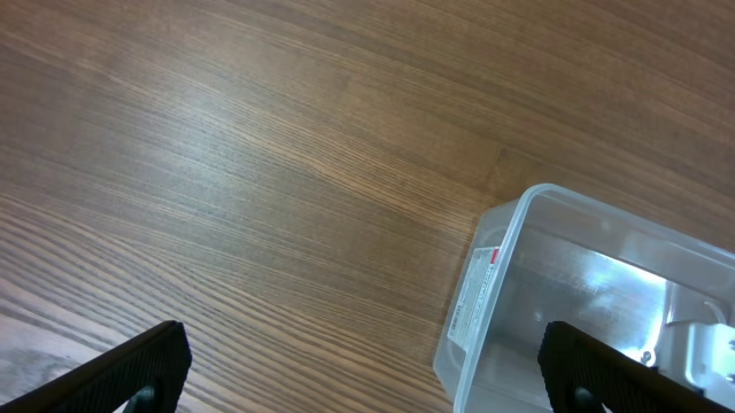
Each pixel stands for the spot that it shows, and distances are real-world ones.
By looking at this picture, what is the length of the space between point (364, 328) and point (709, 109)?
0.432 metres

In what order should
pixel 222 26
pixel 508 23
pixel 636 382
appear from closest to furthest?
pixel 636 382 < pixel 222 26 < pixel 508 23

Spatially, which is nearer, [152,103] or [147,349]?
[147,349]

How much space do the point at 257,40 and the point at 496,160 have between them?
258 mm

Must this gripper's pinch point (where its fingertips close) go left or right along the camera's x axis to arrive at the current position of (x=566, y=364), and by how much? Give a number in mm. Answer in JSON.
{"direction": "right", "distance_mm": 46}

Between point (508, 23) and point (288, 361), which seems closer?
point (288, 361)

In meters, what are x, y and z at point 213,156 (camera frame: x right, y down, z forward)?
(-0.141, -0.047, 0.338)

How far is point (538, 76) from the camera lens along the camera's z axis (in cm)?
38.0

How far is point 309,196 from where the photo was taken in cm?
34.4

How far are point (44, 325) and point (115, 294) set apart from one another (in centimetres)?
6.1

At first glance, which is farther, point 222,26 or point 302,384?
point 222,26

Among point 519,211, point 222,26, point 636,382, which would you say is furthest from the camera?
point 222,26

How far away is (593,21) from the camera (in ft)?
1.287

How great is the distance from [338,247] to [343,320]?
0.218 feet

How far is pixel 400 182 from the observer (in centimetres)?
35.4

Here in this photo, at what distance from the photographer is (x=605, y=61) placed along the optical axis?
1.277ft

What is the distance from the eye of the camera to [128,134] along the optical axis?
0.332 metres

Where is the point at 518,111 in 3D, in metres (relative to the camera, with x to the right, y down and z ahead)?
(0.151, -0.097, 0.374)

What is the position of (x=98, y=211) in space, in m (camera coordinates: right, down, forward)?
(-0.237, 0.003, 0.323)

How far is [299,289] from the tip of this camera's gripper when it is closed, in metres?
0.251

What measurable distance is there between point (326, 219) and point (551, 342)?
0.267 metres

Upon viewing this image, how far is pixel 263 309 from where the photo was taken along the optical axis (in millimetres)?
330

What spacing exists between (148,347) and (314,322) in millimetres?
265

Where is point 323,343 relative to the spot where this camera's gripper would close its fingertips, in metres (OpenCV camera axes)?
(-0.040, 0.088, 0.238)

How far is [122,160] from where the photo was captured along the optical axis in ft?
1.081

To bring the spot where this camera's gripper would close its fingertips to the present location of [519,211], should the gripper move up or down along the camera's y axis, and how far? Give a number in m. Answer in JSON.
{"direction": "up", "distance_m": 0.031}

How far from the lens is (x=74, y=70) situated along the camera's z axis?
1.093 feet
